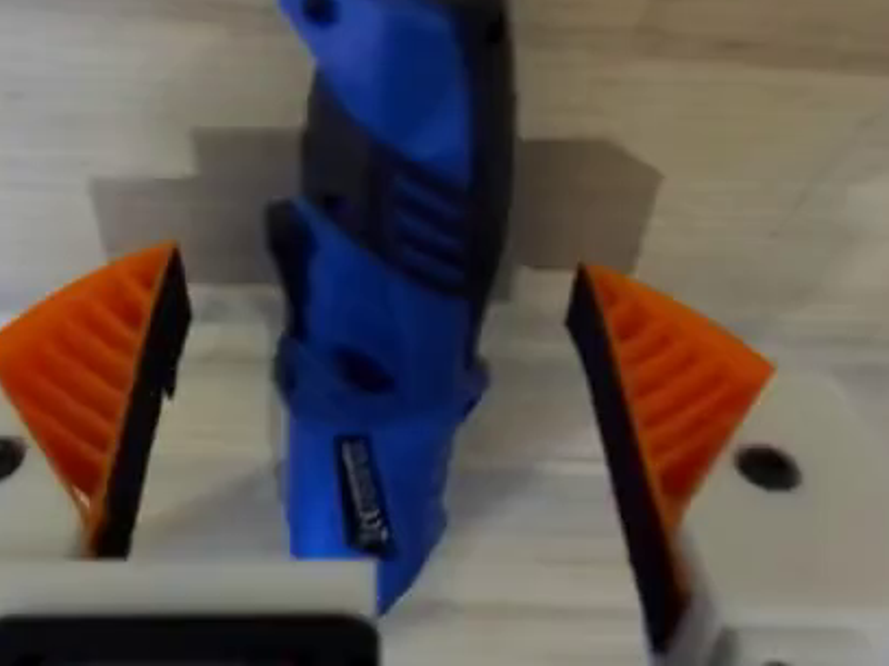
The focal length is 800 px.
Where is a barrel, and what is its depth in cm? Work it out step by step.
Position in the image: (382, 275)
Edges: (278, 268), (496, 282)
Span in the image = √((496 − 278)² + (282 − 268)²) = 218 px
True span ≈ 5.2 cm
Distance = focal length × true span / span in the image = 800 × 5.2 / 218 = 19.1 cm
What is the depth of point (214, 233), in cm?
21.9
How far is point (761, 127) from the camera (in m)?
0.20
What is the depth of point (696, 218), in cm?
21.3
